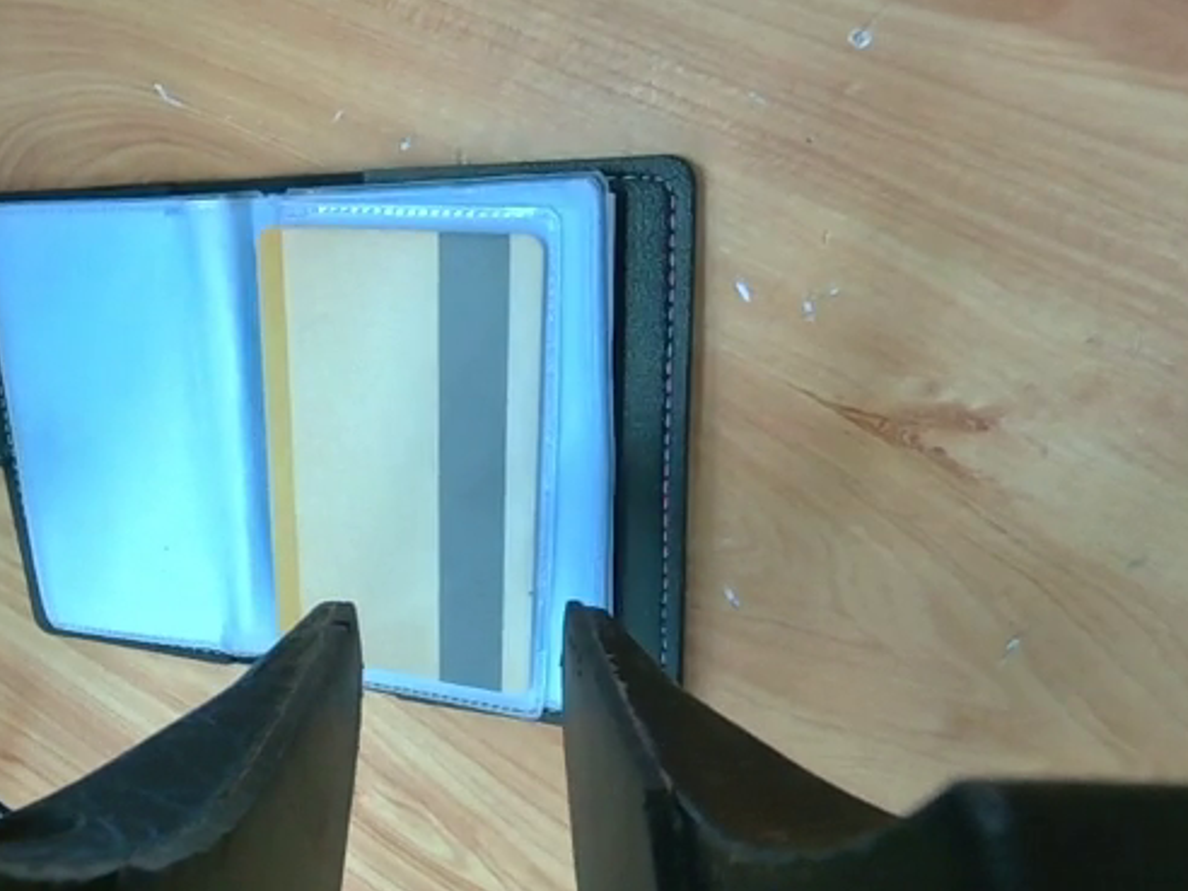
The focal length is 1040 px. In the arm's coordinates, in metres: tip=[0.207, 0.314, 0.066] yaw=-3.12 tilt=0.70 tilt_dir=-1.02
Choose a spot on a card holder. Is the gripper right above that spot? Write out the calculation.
Card holder: pixel (307, 370)
Spot straight below the gripper: (524, 543)
Gap right in the picture ≈ -0.044 m
Gap up in the picture ≈ 0.029 m
Picture right, in the arm's axes = (cos(yaw), sin(yaw)) = (cos(-3.12), sin(-3.12)) = (-1.000, -0.022)
Picture up, in the arm's axes = (-sin(yaw), cos(yaw)) = (0.022, -1.000)
Move = gap right × picture right + gap up × picture up = -0.044 × (-1.000, -0.022) + 0.029 × (0.022, -1.000) = (0.045, -0.028) m
Goal = tip + move = (0.207, 0.314) + (0.045, -0.028) = (0.252, 0.286) m
Length of the move = √(0.045² + (-0.028)²) = 0.053 m
Lined up (within 0.02 m)? 0.053 ≥ 0.02, so no
